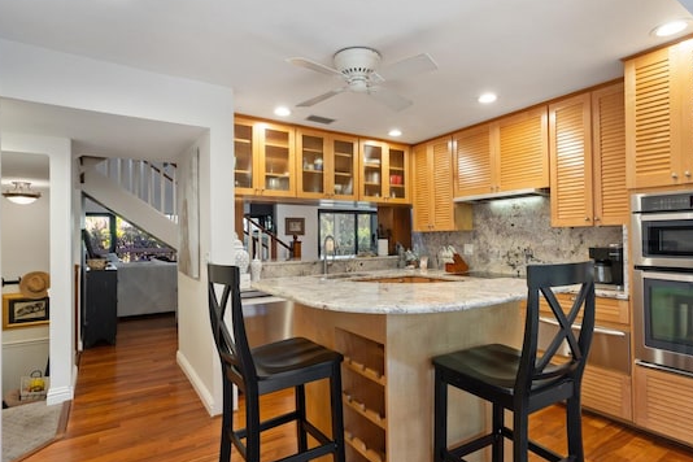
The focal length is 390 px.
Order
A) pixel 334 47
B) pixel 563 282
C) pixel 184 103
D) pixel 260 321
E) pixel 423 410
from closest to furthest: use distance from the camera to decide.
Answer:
pixel 563 282 → pixel 423 410 → pixel 334 47 → pixel 184 103 → pixel 260 321

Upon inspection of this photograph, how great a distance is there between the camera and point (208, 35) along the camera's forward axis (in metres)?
2.22

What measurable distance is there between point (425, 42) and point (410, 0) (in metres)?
0.42

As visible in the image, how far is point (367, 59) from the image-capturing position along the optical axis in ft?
7.65

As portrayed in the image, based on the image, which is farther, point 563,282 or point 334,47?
point 334,47

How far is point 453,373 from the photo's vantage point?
1505mm

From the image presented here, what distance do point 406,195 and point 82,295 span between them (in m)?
4.04

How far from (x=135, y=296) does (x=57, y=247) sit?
3.32m

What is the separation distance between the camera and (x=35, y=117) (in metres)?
2.62

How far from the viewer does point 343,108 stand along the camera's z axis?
340cm

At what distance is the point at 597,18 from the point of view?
2.04 meters

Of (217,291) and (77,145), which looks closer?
(217,291)

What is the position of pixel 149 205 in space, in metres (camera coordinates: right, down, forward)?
(-2.63, -0.33, 5.32)

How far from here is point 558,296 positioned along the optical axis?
2957 mm

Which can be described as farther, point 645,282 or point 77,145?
point 77,145

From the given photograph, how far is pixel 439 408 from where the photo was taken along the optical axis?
1.57 meters

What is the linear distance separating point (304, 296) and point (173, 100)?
188 centimetres

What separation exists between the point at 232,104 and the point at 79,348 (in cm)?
341

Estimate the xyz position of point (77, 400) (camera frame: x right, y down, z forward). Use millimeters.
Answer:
(-2132, 1347, 3087)

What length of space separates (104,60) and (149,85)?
10.6 inches

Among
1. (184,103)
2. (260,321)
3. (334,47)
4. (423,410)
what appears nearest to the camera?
(423,410)

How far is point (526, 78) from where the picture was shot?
2802 millimetres

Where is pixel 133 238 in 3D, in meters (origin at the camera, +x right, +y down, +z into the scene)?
(-4.41, 0.16, 8.18)
